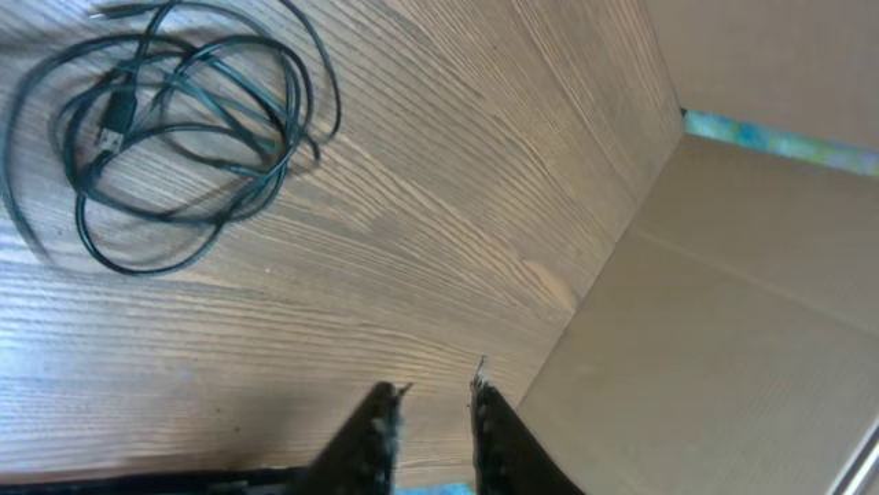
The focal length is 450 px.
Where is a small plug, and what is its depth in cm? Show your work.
Location: (117, 118)
Edges: (106, 151), (126, 91)
Size in pixels = sqrt((126 - 106)^2 + (151 - 91)^2) = 63 px
Real size: about 4.2 cm
Distance from the camera = focal length * real size / size in pixels = 450 * 4.2 / 63 = 30.0 cm
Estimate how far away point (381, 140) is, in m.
0.43
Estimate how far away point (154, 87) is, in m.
0.30
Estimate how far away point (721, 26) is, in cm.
56.5
